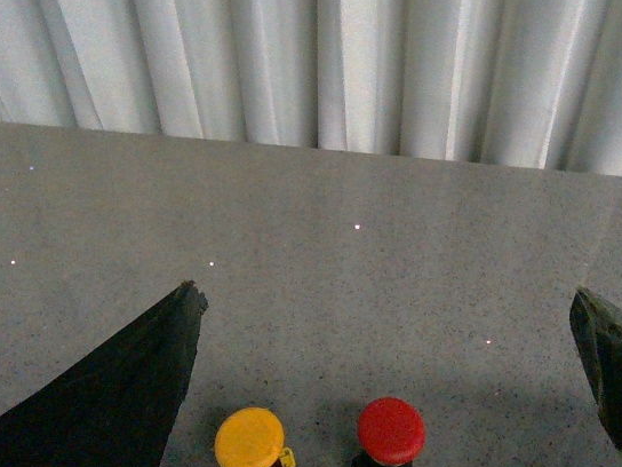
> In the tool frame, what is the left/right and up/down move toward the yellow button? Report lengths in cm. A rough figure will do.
left by 6; down by 16
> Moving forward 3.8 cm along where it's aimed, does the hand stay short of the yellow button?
yes
